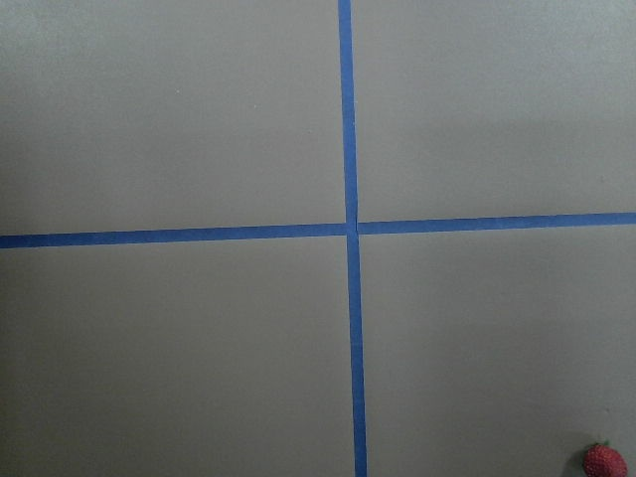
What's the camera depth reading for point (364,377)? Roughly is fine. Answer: ~38 cm
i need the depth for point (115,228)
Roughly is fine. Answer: ~37 cm
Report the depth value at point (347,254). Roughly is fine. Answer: ~38 cm
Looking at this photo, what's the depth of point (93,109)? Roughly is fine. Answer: ~37 cm
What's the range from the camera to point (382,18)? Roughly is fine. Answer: ~37 cm
